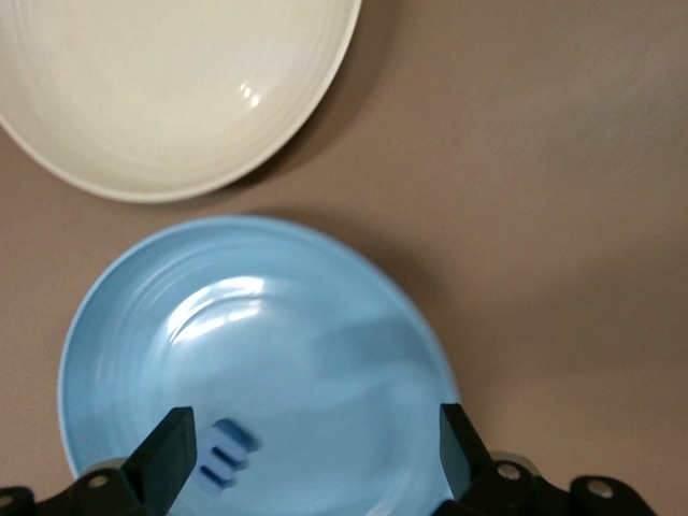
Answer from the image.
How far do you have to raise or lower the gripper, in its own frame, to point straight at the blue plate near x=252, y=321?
2.2 cm up
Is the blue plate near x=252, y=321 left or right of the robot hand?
left
